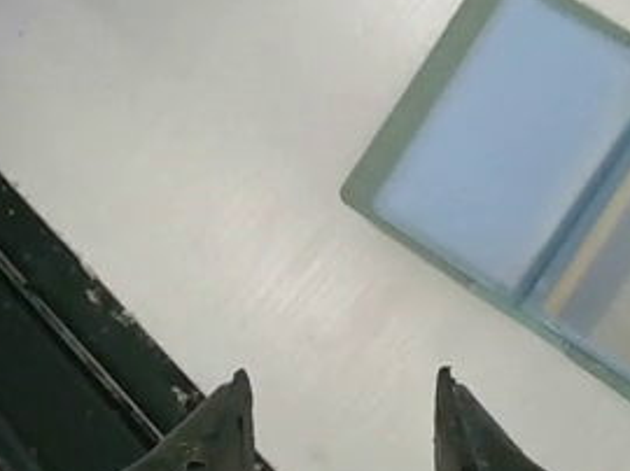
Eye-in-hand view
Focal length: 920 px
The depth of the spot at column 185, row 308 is 0.38 m.
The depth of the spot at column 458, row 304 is 0.33 m.
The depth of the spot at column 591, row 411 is 0.31 m.
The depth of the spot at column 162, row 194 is 0.39 m.
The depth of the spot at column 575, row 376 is 0.31 m.
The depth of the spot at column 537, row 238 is 0.31 m.
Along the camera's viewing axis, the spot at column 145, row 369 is 0.39 m out.
